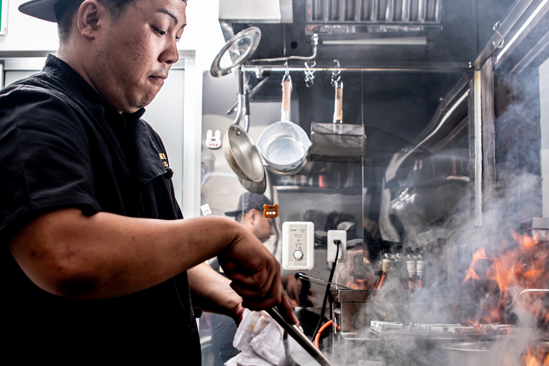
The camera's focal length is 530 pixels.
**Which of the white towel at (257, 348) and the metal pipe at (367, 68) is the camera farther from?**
The metal pipe.

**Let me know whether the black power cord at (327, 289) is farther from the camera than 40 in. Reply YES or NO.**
YES.

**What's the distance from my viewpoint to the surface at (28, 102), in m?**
0.852 m.

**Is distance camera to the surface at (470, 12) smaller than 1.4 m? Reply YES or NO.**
NO.

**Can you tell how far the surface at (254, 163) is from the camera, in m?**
2.197 m.

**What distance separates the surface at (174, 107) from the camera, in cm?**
240.2 cm.

